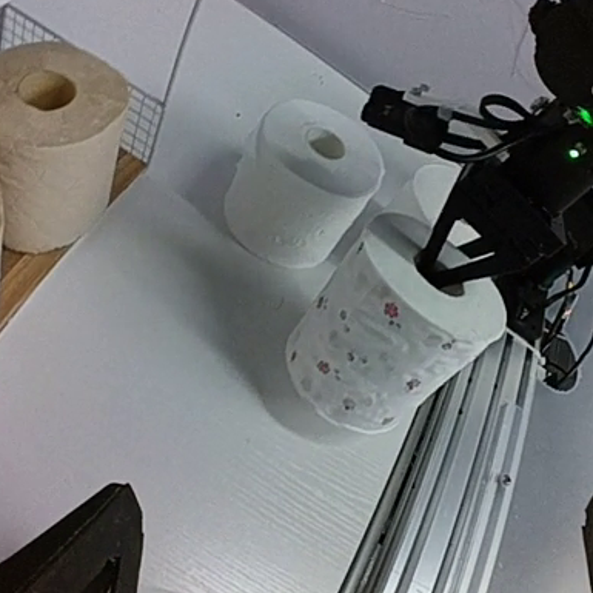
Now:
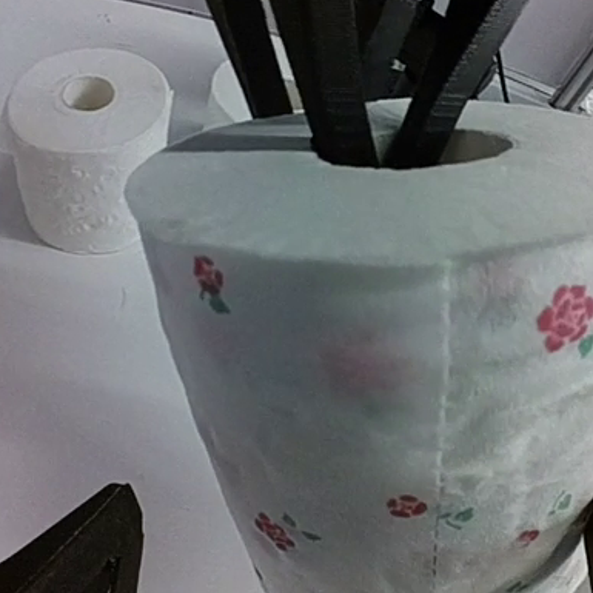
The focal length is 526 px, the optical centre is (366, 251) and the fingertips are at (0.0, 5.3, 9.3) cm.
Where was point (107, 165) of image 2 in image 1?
[323, 204]
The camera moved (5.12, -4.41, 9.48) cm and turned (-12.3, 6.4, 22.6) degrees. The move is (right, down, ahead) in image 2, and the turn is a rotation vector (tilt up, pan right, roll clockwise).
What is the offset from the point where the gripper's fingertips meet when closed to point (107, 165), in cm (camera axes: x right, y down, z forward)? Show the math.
Same point in image 1: (323, 204)
Lens distortion: too large to triangulate
Depth ≈ 28.1 cm
Right of the camera ≈ -15.3 cm
Down from the camera ≈ -5.0 cm
From the fingertips = (right, down, depth) - fingertips = (-15.3, -5.0, 28.1) - (0.0, 5.3, 9.3) = (-15.3, -10.3, 18.8) cm
Would closing now pinch that exact spot? no
